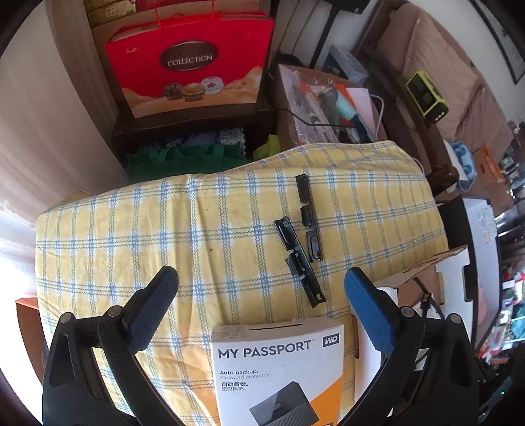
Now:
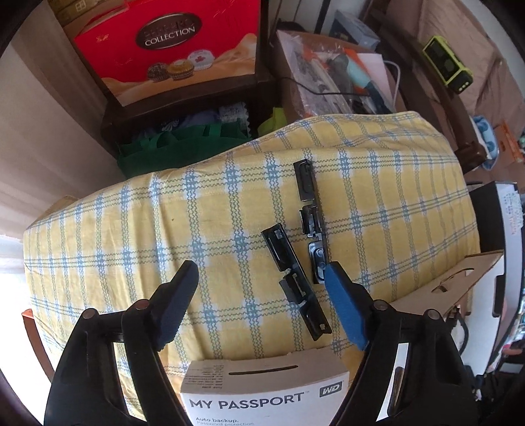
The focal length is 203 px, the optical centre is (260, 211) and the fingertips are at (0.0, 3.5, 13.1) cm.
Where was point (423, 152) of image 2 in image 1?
[393, 172]
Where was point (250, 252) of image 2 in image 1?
[265, 236]
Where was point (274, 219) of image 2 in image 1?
[281, 214]
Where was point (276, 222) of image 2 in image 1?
[284, 216]
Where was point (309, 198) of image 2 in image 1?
[306, 201]
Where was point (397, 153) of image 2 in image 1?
[371, 172]
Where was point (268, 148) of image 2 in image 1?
[274, 166]
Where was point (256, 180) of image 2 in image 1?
[269, 186]
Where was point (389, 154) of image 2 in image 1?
[365, 173]
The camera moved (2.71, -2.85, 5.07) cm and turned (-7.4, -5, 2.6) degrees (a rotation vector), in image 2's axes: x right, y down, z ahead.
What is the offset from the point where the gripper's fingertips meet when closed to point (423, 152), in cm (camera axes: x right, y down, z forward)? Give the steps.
In image 1: (393, 172)
Lens distortion: too large to triangulate
Estimated depth ~ 15.8 cm
Right of the camera ~ 17.4 cm
Down from the camera ~ -6.3 cm
Offset = (right, down, depth) - fingertips = (17.4, -6.3, 15.8) - (0.0, 3.5, 13.1) = (17.4, -9.8, 2.7) cm
If I closed now, would that point be between the fingertips? no
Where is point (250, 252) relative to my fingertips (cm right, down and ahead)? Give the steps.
In image 1: (265, 236)
Lens distortion: small
With the camera's turn undone = (265, 236) rotated by (7.4, 5, -2.6) degrees = (283, 209)
Shift in y = 209 - 252 = -43 px
Pixels from centre = 209 - 211 = -2 px
Depth = (focal length * move down - pixels from centre * move ahead) / shift = (203 * (-2.85) - (-2) * 5.07) / (-43) = (-578.55 - (-10.14)) / (-43) = -568.41 / (-43) = 13.2 cm
Right of the camera = (x - centre x) * depth / focal length = (250 - 260) * 13.2 / 203 = -0.7 cm
Down from the camera = (y - centre y) * depth / focal length = (252 - 211) * 13.2 / 203 = 2.7 cm
Offset = (right, down, depth) - fingertips = (-0.7, 2.7, 13.2) - (0.0, 3.5, 13.1) = (-0.7, -0.8, 0.1) cm
If I closed now, would that point be between the fingertips? yes
